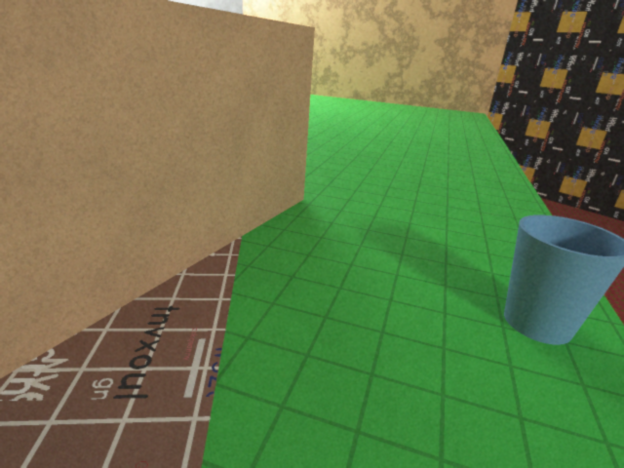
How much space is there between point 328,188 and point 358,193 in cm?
4.9

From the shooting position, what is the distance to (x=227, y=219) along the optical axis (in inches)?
15.87

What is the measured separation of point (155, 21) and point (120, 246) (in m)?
0.16

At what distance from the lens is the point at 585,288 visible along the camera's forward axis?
0.27m

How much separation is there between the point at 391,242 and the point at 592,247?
194mm

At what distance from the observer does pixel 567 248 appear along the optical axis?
0.32m

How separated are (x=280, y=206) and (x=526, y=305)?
0.989 ft

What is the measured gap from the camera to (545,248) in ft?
0.90

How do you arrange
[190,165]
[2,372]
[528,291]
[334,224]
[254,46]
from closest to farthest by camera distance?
[2,372] < [528,291] < [190,165] < [254,46] < [334,224]

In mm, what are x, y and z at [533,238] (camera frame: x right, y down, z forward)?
(163, 3, 282)

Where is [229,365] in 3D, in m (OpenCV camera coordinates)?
(-0.056, 0.089, 0.261)

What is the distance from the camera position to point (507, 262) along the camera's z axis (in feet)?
1.40

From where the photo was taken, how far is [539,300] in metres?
0.29

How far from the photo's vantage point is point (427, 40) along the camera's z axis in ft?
5.40

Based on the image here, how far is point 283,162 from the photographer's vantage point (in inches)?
18.72

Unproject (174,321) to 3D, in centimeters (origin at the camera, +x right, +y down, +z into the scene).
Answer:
(-10.6, 6.7, 29.5)

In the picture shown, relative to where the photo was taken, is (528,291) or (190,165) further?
(190,165)

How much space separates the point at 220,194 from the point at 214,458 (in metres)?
0.24

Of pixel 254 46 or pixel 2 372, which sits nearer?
pixel 2 372

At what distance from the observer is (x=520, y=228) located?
29.9cm

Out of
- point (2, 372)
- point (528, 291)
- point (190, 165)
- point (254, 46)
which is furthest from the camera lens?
point (254, 46)

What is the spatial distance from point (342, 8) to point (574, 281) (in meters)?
1.76
